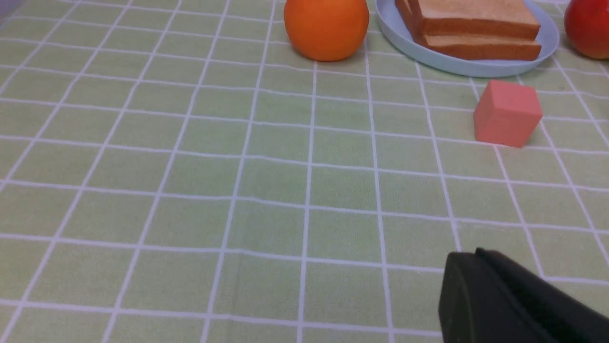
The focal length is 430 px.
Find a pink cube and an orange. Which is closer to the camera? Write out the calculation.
Pink cube: at (507, 113), depth ≈ 31.8 cm
Orange: at (326, 27), depth ≈ 36.3 cm
Comparison: 31.8 < 36.3
Answer: pink cube
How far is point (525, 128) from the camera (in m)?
0.324
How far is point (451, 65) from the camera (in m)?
0.394
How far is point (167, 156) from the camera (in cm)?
30.0
